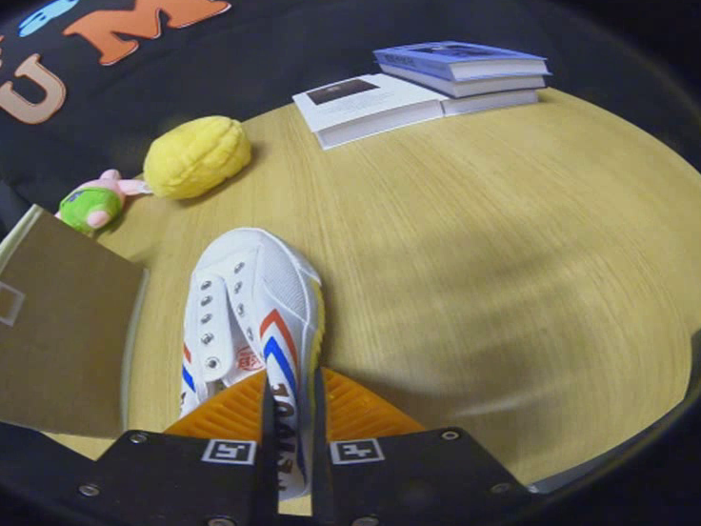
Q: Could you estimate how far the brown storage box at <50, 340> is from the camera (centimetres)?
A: 12.2 cm from the camera.
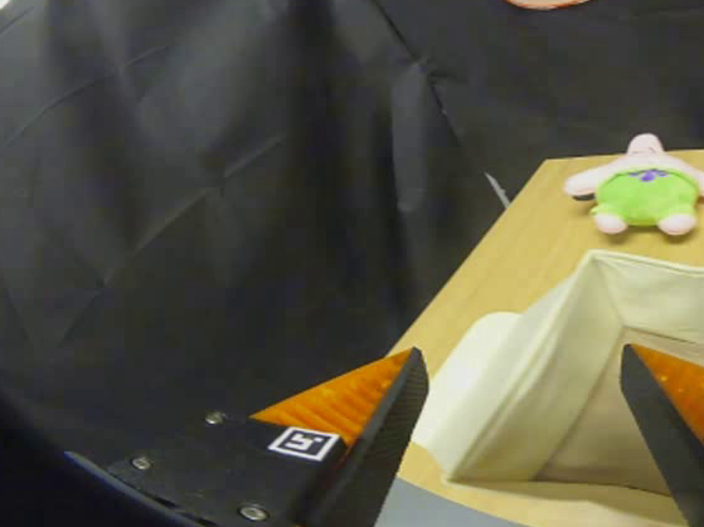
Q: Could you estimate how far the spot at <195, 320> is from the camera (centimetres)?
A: 61.4 cm from the camera.
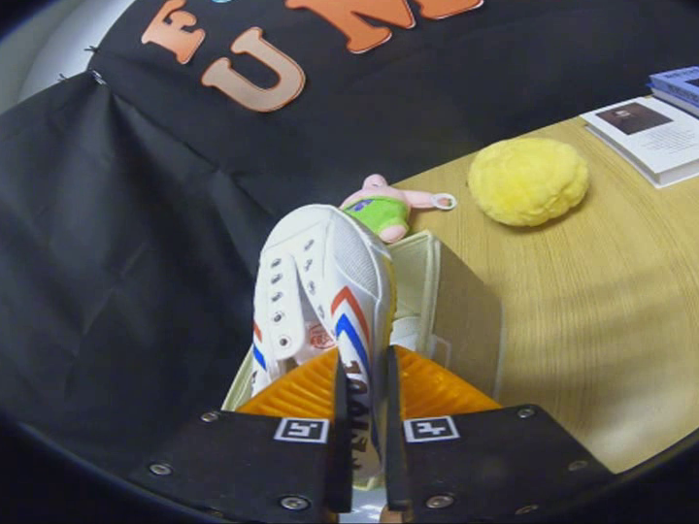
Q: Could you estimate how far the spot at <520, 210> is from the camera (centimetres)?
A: 25.6 cm from the camera.
